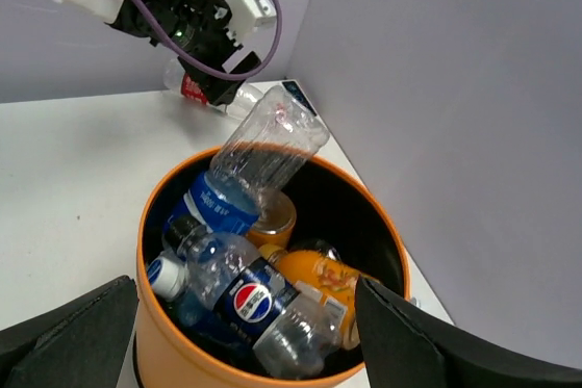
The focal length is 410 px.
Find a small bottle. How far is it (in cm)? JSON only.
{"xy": [288, 333], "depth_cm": 27.8}
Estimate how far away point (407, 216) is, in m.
0.681
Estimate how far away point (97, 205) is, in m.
0.598
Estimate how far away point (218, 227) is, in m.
0.337
